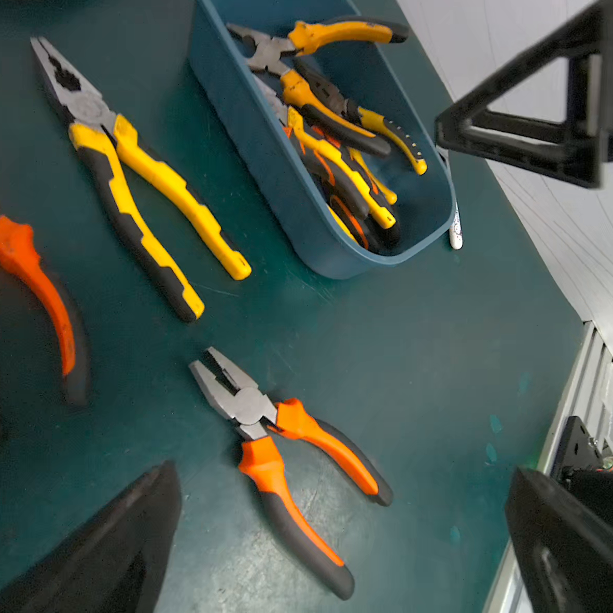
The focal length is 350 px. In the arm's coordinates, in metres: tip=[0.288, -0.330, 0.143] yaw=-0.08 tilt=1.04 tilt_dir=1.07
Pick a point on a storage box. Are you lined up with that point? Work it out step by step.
Storage box: pixel (262, 152)
Spot straight below the gripper: (207, 477)
Offset right in the image: about -0.004 m
Offset up in the image: about 0.191 m
Image right, in the arm's axes = (cos(yaw), sin(yaw)) = (cos(-0.08), sin(-0.08)) = (0.997, -0.080)
Image up, in the arm's axes = (-sin(yaw), cos(yaw)) = (0.080, 0.997)
Move = offset right * image right + offset up * image up = -0.004 * (0.997, -0.080) + 0.191 * (0.080, 0.997) = (0.011, 0.191) m
New position = tip + move = (0.288, -0.330) + (0.011, 0.191) = (0.299, -0.139) m
Distance to move = sqrt(0.011^2 + 0.191^2) = 0.191 m
Lined up (within 0.02 m)? 0.191 >= 0.02, so no
